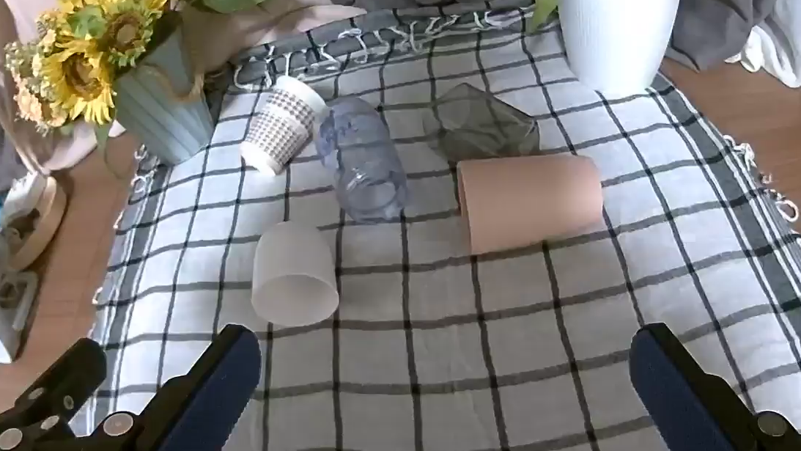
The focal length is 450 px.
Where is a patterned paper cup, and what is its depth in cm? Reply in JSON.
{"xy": [282, 126], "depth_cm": 45.2}
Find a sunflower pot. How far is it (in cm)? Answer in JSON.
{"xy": [163, 112], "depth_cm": 46.4}
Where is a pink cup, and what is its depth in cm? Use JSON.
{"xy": [528, 201], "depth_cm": 32.9}
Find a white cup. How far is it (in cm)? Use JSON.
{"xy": [294, 273], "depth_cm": 31.1}
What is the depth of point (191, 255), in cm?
42.0
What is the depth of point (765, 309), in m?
0.29
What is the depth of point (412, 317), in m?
0.34
